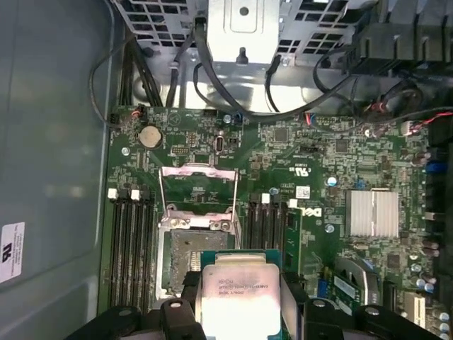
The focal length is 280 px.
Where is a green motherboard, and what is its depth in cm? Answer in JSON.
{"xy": [298, 171], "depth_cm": 26.5}
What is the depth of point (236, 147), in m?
0.27
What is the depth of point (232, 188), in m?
0.26
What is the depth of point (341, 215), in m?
0.26
